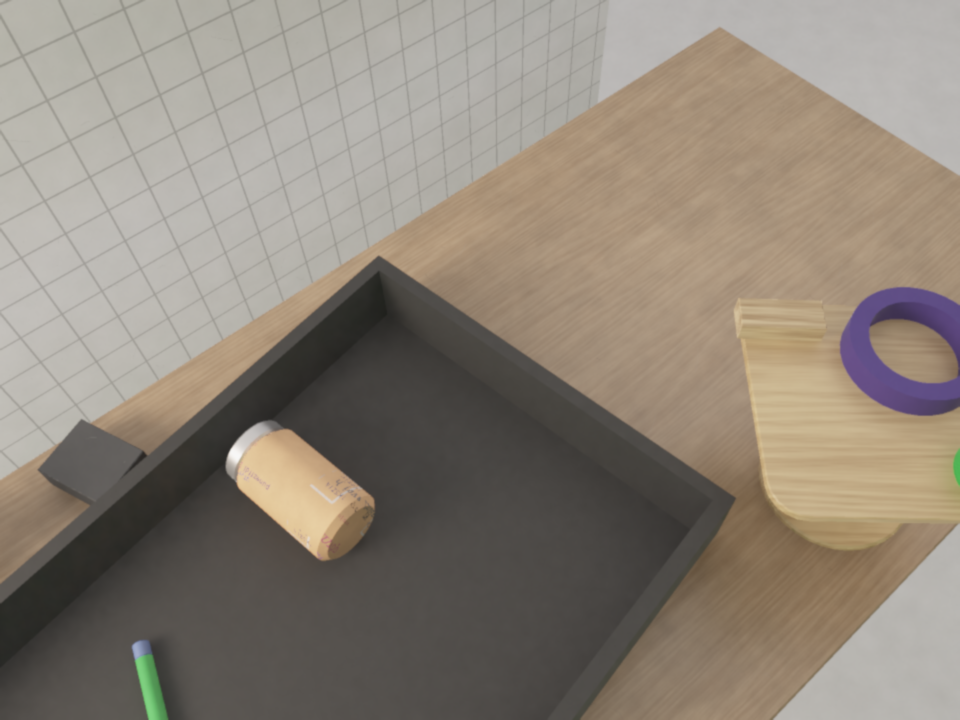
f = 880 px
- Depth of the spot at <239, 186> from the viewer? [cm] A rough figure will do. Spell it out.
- one hundred five centimetres
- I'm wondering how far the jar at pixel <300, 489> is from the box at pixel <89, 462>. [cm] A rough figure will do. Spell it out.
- twenty-one centimetres
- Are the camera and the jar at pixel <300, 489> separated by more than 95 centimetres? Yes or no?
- no
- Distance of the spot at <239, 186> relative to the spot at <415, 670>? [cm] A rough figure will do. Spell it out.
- sixty-two centimetres
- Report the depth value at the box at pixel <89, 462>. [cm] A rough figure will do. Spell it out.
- seventy-eight centimetres
